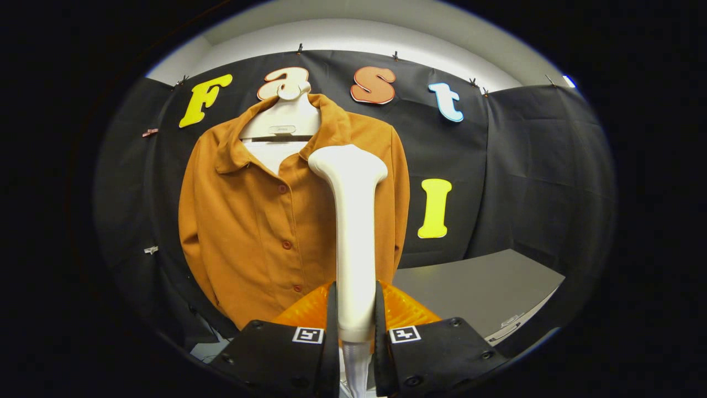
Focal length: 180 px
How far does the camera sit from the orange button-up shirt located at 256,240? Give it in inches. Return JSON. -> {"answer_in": 10.0}
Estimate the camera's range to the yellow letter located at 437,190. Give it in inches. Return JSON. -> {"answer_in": 30.0}
